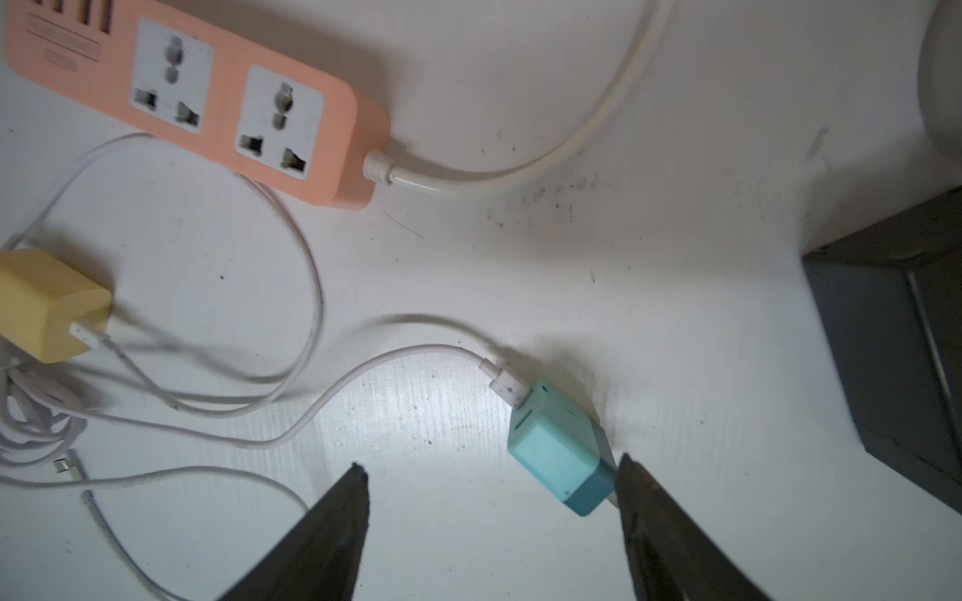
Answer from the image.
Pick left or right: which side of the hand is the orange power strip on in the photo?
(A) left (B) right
A
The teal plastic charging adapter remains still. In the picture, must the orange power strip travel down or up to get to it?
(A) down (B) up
A
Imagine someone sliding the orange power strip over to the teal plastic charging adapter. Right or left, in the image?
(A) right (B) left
A
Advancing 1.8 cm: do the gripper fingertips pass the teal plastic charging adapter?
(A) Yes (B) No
B
